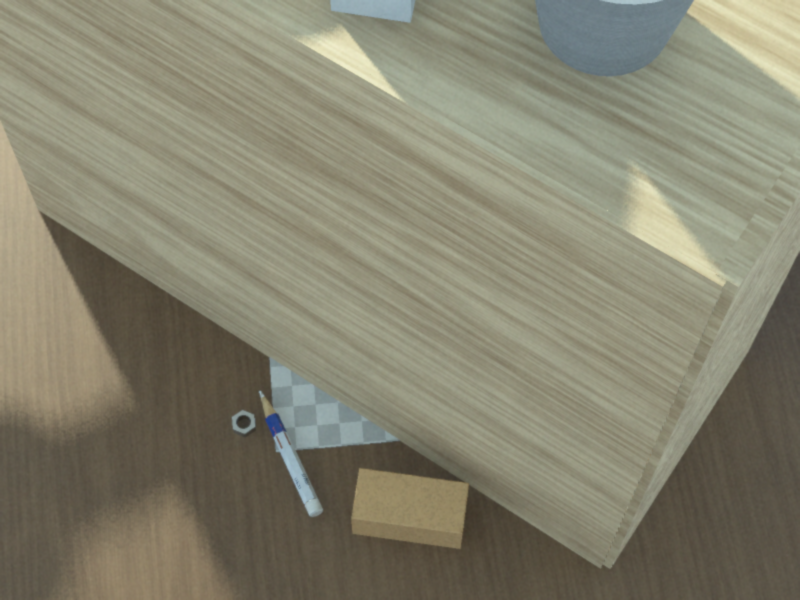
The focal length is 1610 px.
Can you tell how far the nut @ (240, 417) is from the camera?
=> Depth: 118.0 centimetres.
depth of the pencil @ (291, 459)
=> I'd say 116.0 centimetres.
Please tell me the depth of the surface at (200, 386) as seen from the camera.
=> The camera is 119.5 centimetres from the surface at (200, 386).
